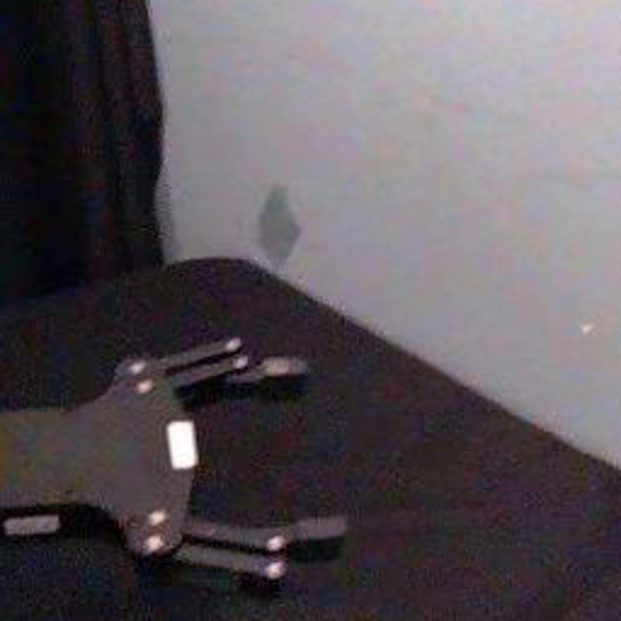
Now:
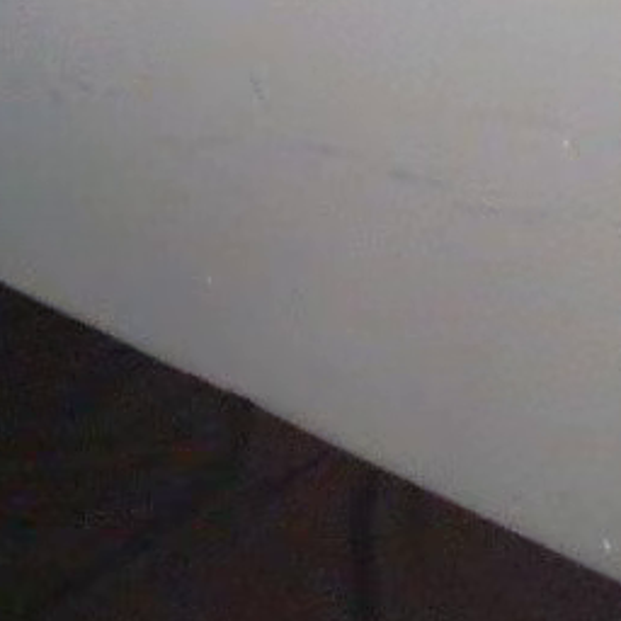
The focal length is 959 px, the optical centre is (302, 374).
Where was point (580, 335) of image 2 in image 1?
out of view
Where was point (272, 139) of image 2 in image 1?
out of view
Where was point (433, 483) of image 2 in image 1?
out of view
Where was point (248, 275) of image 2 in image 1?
out of view
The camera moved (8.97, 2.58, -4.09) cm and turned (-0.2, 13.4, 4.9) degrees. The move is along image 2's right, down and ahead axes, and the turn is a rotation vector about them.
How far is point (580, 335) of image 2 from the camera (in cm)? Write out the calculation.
Same point in image 1: out of view, so can't triangulate
Depth ≈ 44.8 cm
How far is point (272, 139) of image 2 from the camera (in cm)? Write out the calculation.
Same point in image 1: out of view, so can't triangulate
Depth ≈ 53.4 cm
